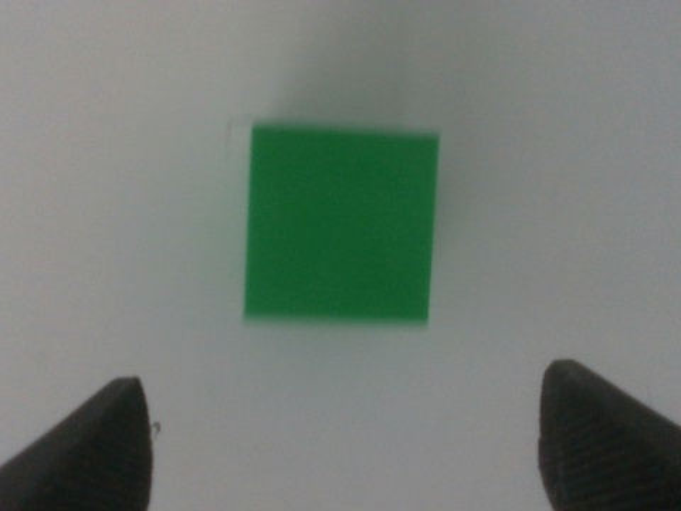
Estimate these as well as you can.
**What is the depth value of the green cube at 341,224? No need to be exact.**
around 16 cm

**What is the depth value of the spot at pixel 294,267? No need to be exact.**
around 16 cm

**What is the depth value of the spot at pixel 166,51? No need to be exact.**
around 20 cm

